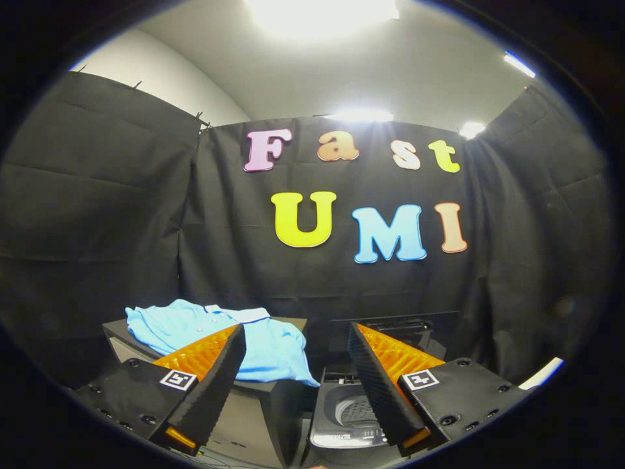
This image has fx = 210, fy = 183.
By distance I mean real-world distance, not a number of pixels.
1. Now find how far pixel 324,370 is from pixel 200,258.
79.8 cm.
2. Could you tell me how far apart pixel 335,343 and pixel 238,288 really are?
63.7 cm.
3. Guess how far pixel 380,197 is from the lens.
102.6 cm.
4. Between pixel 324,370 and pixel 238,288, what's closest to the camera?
Pixel 324,370.
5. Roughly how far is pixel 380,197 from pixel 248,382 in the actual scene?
102.2 cm.
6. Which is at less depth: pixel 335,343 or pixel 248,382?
Pixel 248,382.
